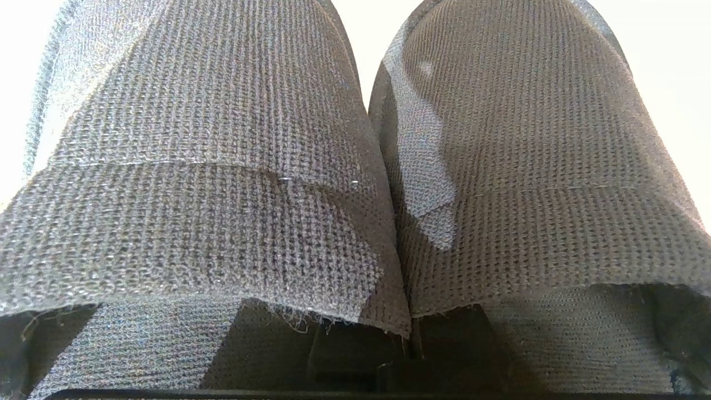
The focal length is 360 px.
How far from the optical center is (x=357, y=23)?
352 mm
